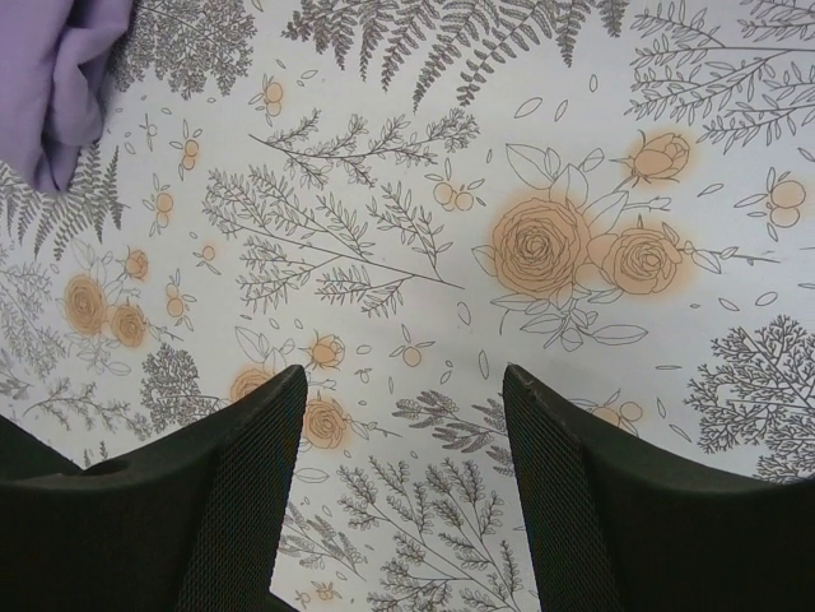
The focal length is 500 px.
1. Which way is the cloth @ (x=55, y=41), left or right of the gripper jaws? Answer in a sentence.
To line up with the cloth @ (x=55, y=41), the gripper must shift left.
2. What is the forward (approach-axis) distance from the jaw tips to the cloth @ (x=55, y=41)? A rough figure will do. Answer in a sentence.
Counting only the direction the gripper points, the cloth @ (x=55, y=41) is ahead of the jaw tips by 20 cm.
